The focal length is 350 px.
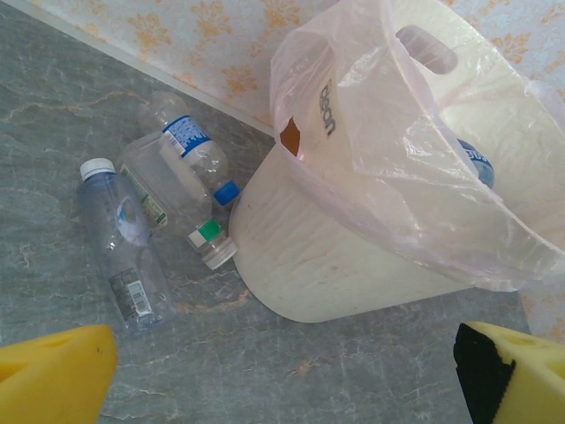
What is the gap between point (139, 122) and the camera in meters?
0.427

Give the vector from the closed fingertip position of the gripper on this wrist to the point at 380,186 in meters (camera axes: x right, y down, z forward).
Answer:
(0.060, -0.050, 0.114)

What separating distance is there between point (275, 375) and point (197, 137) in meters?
0.294

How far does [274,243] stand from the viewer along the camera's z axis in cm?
34.9

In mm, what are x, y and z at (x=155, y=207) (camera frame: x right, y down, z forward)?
(-131, -6, 370)

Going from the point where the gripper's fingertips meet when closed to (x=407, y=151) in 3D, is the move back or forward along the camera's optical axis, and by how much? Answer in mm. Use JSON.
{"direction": "forward", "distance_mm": 102}

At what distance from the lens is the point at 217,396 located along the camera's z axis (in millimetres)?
354

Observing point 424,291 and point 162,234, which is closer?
point 424,291

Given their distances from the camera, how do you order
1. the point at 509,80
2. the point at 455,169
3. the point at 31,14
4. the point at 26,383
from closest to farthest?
the point at 26,383 → the point at 455,169 → the point at 509,80 → the point at 31,14

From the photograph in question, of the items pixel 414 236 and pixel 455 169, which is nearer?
pixel 455 169

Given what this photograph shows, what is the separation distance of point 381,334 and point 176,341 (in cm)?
29.9

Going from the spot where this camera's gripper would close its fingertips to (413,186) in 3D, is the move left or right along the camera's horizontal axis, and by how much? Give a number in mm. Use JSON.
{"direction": "right", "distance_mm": 78}

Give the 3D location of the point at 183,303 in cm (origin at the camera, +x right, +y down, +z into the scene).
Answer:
(-10.4, 9.9, 37.8)

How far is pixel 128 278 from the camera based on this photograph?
0.311 m

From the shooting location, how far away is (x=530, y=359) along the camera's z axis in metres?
0.068

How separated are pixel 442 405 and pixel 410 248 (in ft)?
1.353

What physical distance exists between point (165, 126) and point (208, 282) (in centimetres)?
19.1

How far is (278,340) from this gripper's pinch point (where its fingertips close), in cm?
34.5

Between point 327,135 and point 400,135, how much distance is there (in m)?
0.077

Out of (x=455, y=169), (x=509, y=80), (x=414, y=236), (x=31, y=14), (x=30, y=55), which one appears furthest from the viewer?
(x=31, y=14)

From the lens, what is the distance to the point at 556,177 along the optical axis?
340mm

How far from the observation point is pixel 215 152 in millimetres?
427

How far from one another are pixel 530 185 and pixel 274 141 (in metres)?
0.355

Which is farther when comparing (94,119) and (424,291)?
(94,119)

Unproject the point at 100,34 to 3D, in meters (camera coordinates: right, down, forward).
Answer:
(-0.255, -0.256, 0.492)

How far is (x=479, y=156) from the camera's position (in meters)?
0.325

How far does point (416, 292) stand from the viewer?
300 mm
